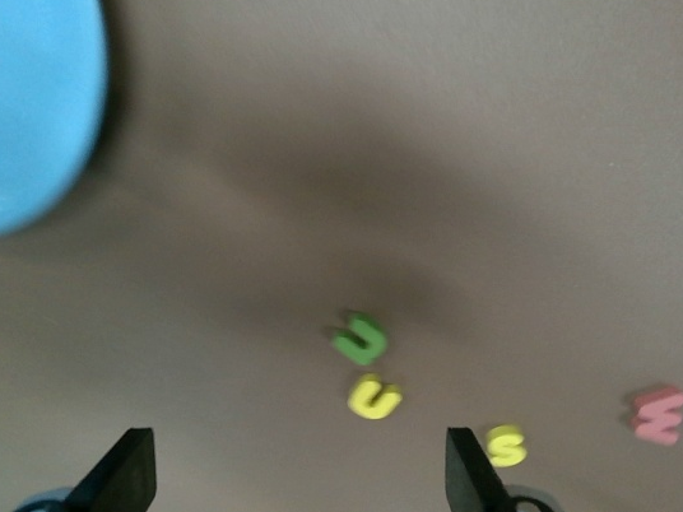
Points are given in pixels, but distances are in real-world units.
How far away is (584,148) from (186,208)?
19.3 cm

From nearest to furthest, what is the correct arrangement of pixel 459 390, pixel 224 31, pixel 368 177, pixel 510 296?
pixel 224 31 → pixel 368 177 → pixel 510 296 → pixel 459 390

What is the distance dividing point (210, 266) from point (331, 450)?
140 millimetres

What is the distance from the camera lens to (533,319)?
265mm

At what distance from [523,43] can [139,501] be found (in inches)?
8.74

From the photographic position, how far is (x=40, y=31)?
0.695ft

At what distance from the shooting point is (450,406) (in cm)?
29.1

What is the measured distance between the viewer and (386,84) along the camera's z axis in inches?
8.68

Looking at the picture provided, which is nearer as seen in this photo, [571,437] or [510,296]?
[510,296]

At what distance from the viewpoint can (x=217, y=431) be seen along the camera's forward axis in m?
0.307

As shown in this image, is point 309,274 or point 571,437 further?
point 571,437

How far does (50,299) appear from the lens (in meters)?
0.274

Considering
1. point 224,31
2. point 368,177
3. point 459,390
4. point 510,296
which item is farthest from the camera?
point 459,390

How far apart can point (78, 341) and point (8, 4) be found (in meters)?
0.177

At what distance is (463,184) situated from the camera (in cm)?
23.7

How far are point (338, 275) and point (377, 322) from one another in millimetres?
35

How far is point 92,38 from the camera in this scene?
7.92 inches

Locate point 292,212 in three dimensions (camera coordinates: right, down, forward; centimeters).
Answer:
(-2.5, -2.2, 24.7)

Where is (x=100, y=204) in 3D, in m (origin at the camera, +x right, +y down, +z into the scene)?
(-0.124, -0.026, 0.250)

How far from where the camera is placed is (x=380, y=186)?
0.786ft

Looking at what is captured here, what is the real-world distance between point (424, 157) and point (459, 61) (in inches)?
1.73

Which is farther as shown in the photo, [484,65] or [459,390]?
[459,390]

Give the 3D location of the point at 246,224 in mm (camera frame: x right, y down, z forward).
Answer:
(-48, -16, 250)
